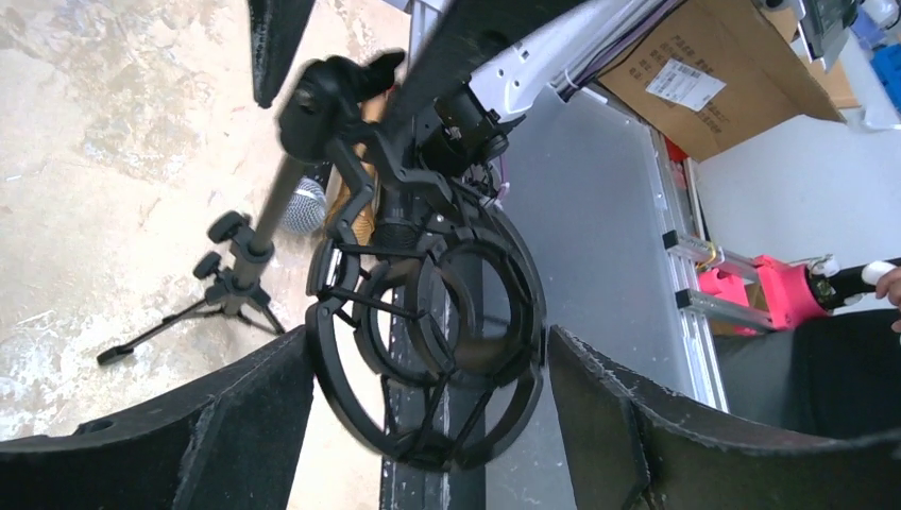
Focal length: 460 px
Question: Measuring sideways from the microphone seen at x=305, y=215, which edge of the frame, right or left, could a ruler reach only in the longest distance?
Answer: Right

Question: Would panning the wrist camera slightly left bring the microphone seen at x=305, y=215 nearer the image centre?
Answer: Yes

